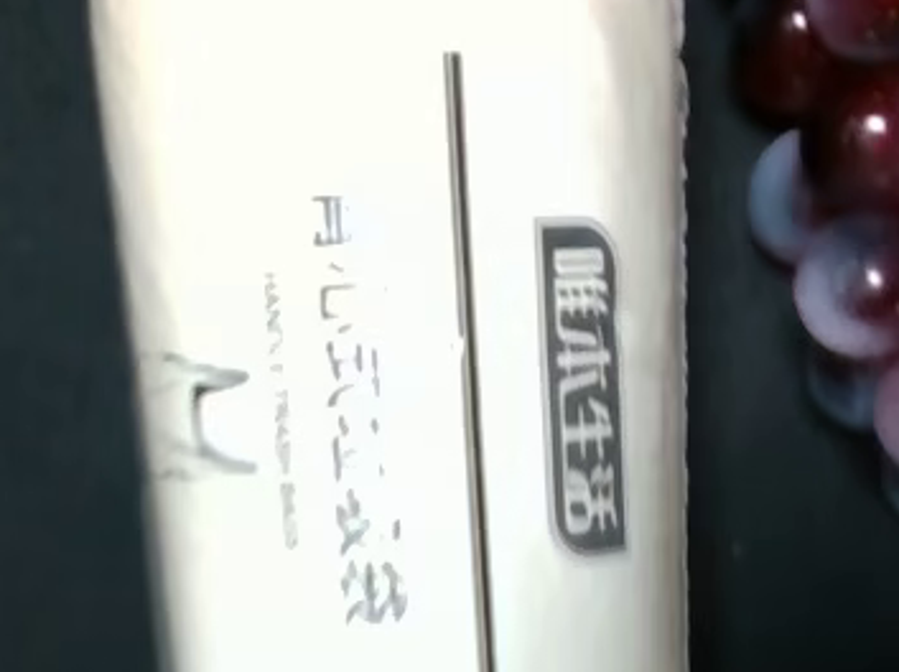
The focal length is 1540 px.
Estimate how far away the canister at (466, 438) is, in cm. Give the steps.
Real size: about 6.0 cm
Edges: (143, 444), (683, 435)
Size in the image = sqrt((683 - 143)^2 + (444 - 435)^2) = 540 px
Depth = focal length * real size / size in the image = 1540 * 6.0 / 540 = 17.1 cm
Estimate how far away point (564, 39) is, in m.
0.154
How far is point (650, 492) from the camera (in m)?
0.169
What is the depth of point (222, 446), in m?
0.163
